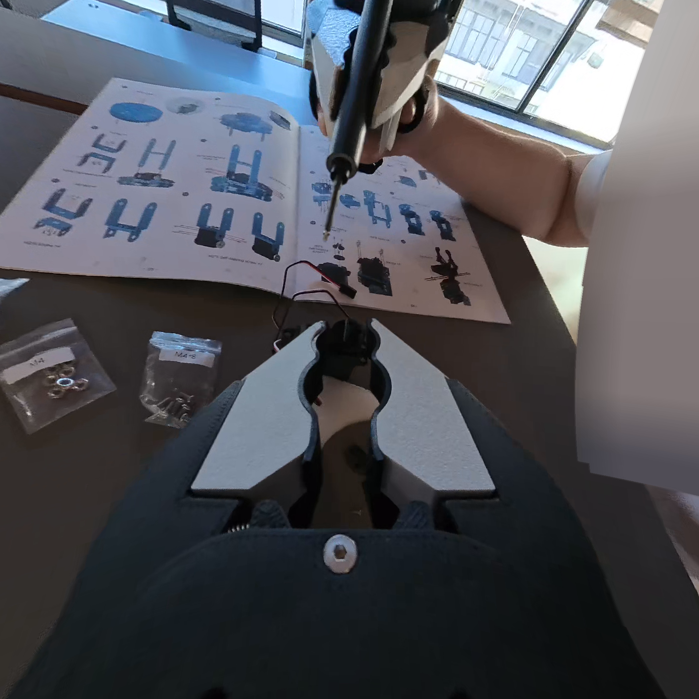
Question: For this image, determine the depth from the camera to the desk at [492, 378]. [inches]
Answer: 9.7 in

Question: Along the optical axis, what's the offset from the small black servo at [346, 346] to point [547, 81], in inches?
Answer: 103.9 in

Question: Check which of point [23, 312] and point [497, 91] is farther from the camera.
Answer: point [497, 91]

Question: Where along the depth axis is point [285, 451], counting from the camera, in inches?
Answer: 2.8 in

